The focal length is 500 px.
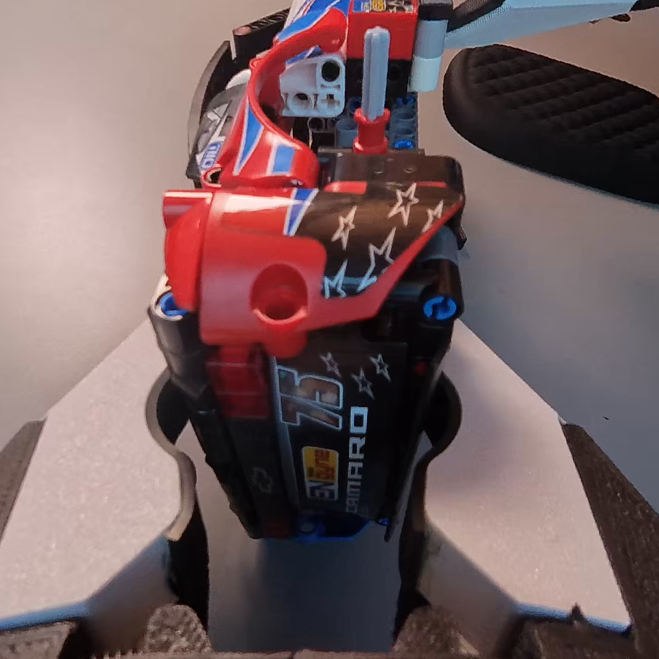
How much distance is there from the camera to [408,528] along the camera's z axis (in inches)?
3.00

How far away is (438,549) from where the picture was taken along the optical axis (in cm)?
6.9

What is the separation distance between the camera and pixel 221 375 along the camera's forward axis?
87 mm

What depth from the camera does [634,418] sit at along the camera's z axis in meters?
0.232

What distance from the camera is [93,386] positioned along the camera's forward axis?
96 millimetres

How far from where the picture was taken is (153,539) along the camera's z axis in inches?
2.62

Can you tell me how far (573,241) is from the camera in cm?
30.2

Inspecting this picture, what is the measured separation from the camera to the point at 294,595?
0.154 m

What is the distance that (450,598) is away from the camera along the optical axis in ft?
0.225
